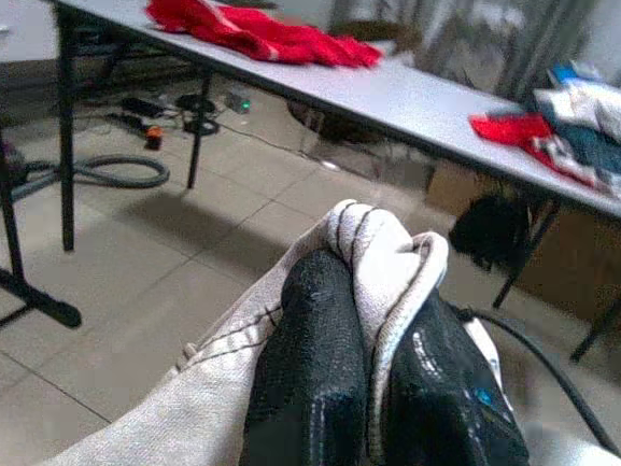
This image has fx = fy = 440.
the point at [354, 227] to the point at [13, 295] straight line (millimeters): 1211
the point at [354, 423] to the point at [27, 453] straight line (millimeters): 984
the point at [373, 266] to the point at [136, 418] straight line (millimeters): 63
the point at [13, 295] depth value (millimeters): 1050
